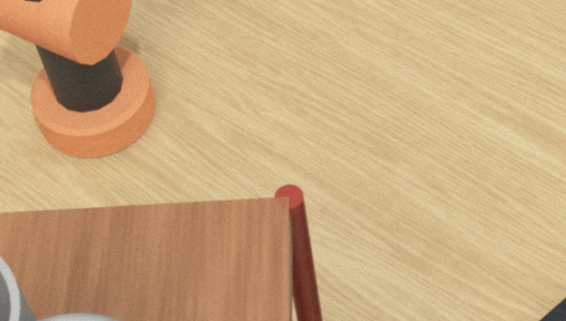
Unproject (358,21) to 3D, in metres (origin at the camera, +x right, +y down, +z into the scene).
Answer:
(0.062, -0.113, 1.033)

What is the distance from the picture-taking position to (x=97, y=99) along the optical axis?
37.45 inches

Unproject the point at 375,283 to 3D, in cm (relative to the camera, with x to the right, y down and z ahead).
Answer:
(6.5, 8.6, 88.6)

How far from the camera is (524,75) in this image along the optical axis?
0.983m

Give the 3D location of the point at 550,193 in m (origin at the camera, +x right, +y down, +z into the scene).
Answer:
(0.193, 0.024, 0.916)

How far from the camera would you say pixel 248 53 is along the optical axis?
1024 millimetres

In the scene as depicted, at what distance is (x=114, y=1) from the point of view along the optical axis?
89.1 cm

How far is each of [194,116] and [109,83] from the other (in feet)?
0.257

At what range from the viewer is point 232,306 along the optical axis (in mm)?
512

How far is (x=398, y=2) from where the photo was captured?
104.1 cm

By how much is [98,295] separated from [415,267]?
407mm

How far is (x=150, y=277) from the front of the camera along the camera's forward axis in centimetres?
52.4

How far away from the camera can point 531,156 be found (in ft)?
3.074

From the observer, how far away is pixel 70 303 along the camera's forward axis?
1.706 feet

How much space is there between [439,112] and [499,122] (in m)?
0.046
